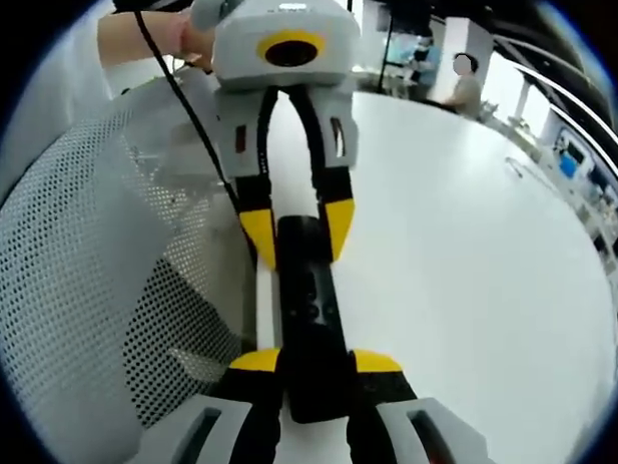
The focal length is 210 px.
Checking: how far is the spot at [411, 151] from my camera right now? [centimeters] The camera is 31 cm from the spot at [411, 151].
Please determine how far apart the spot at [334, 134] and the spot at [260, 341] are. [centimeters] About 14 cm, straight-line.
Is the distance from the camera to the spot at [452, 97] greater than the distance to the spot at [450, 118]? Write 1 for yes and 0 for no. 1
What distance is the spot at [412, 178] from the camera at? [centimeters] Looks like 25 cm.
